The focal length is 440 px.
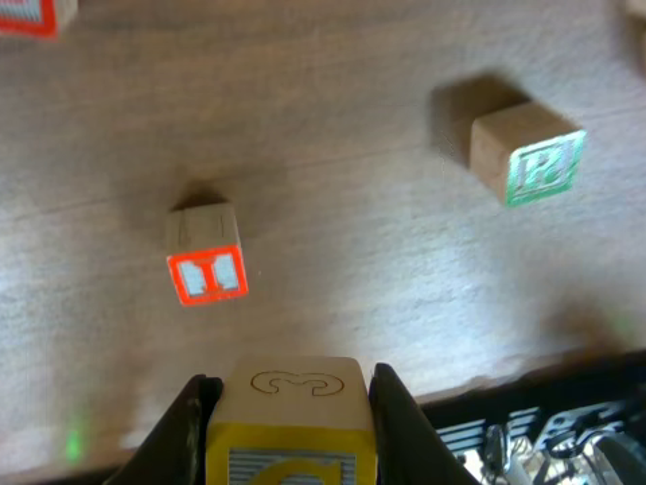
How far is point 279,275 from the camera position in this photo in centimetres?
23.5

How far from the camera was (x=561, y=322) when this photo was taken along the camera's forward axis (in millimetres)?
332

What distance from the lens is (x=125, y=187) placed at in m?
0.179

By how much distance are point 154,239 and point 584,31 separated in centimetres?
20.3

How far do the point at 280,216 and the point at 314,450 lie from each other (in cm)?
14.4

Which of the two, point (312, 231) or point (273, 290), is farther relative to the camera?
point (273, 290)

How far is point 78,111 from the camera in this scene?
15.4 cm

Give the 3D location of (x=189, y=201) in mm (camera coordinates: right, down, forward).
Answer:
(-60, -18, 192)

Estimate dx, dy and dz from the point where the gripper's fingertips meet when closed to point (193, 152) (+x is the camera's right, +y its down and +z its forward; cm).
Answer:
(-4.4, -7.1, 8.3)

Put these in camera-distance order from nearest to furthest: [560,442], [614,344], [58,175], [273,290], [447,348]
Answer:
[58,175] < [273,290] < [447,348] < [614,344] < [560,442]

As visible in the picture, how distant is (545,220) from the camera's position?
25.6cm

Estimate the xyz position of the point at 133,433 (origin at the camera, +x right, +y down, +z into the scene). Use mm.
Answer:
(-137, 138, 303)

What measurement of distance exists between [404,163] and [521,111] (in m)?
0.053

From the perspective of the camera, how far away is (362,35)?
164mm

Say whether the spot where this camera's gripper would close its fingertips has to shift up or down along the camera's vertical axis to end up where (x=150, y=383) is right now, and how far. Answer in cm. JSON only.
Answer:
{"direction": "down", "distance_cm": 5.6}

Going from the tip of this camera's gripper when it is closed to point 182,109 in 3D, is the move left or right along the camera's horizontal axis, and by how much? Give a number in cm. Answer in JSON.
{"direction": "left", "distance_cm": 4.4}

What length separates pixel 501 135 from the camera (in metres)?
0.187

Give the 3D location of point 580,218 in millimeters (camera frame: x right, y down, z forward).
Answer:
(146, -13, 262)

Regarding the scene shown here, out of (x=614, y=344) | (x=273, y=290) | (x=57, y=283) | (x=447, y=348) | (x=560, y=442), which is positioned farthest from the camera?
(x=560, y=442)

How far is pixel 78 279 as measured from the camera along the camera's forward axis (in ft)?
0.670

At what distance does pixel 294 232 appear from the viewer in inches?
8.56

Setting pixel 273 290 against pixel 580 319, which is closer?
pixel 273 290

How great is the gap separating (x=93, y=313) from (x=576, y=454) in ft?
1.416

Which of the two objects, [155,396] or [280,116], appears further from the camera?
[155,396]

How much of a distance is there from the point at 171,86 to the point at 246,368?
0.114 m

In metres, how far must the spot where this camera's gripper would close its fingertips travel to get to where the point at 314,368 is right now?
0.010

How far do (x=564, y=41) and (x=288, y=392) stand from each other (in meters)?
0.183
